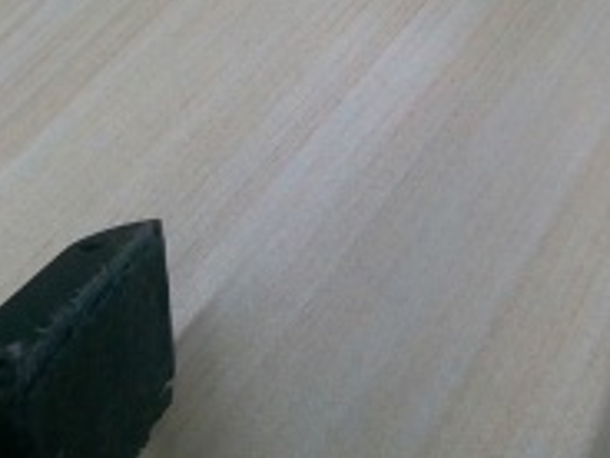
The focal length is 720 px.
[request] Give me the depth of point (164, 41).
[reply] 0.135 m.
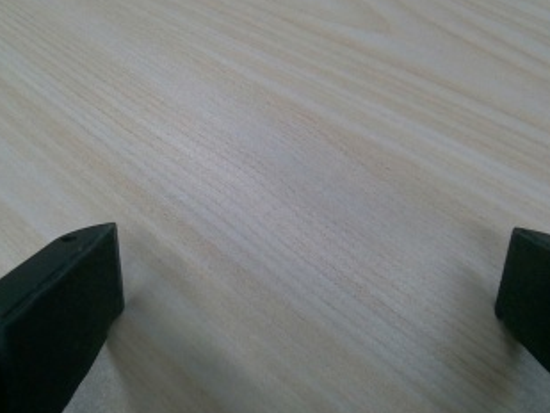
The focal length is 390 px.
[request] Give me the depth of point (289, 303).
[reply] 0.097 m.
